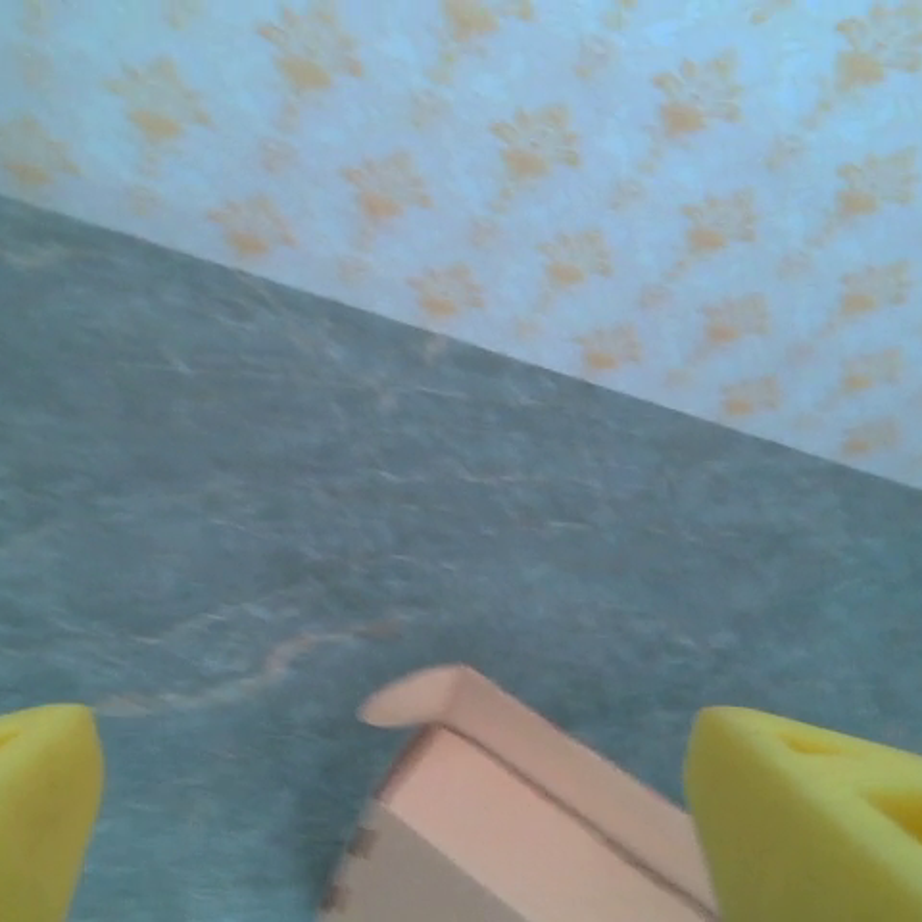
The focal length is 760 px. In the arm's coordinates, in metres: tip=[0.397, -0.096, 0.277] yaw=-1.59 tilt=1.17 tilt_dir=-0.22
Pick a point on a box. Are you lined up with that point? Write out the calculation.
Box: at (515, 807)
Going straight down, the gripper lands: below the picture
Gap right in the picture ≈ 0.115 m
Gap up in the picture ≈ 0.038 m
Picture right, in the arm's axes = (cos(yaw), sin(yaw)) = (cos(-1.59), sin(-1.59)) = (-0.019, -1.000)
Picture up, in the arm's axes = (-sin(yaw), cos(yaw)) = (1.000, -0.019)
Move = gap right × picture right + gap up × picture up = 0.115 × (-0.019, -1.000) + 0.038 × (1.000, -0.019) = (0.036, -0.116) m
Goal = tip + move = (0.397, -0.096) + (0.036, -0.116) = (0.433, -0.212) m
Distance to move = √(0.036² + (-0.116)²) = 0.121 m
Lined up (within 0.02 m)? 0.121 ≥ 0.02, so no
